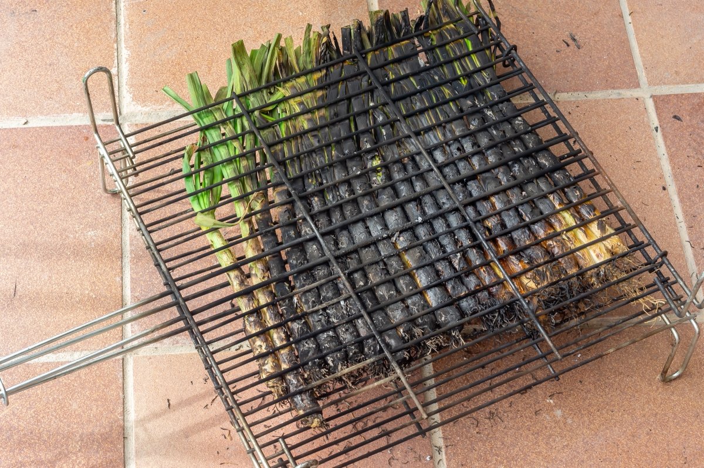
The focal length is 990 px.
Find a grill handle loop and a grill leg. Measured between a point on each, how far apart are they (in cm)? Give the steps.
Grill handle loop: at (117, 127), depth ≈ 105.3 cm
Grill leg: at (674, 349), depth ≈ 101.0 cm
Gap in the image plane ≈ 62.1 cm
Depth gap = 105.3 - 101.0 = 4.3 cm
Straight-line distance = sqrt(gap in the image plane^2 + depth gap^2) = sqrt(62.1^2 + 4.3^2) = 62.2 cm
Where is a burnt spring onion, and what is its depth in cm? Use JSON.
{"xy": [251, 204], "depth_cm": 103.4}
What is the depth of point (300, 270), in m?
0.975
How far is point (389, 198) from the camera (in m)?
1.012
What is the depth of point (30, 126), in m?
1.204
